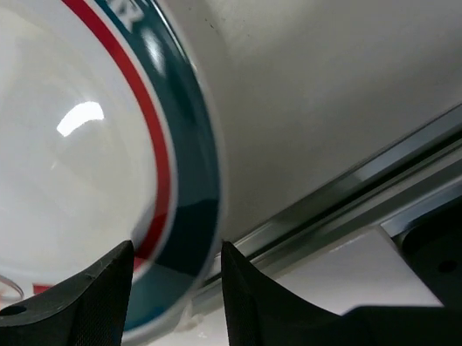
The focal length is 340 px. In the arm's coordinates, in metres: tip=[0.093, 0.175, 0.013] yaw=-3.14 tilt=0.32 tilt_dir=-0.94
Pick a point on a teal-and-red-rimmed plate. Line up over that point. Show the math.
Teal-and-red-rimmed plate: at (34, 157)
Spot straight below the gripper: (176, 250)
Error right in the picture: about -0.058 m
Error up in the picture: about 0.039 m
Picture right, in the arm's axes = (cos(yaw), sin(yaw)) = (cos(-3.14), sin(-3.14)) = (-1.000, -0.002)
Picture up, in the arm's axes = (-sin(yaw), cos(yaw)) = (0.002, -1.000)
Move = error right * picture right + error up * picture up = -0.058 * (-1.000, -0.002) + 0.039 * (0.002, -1.000) = (0.058, -0.039) m
Goal = tip + move = (0.093, 0.175) + (0.058, -0.039) = (0.151, 0.136) m
Distance to move = sqrt(0.058^2 + (-0.039)^2) = 0.070 m
Lined up already (within 0.02 m)? 0.070 >= 0.02, so no
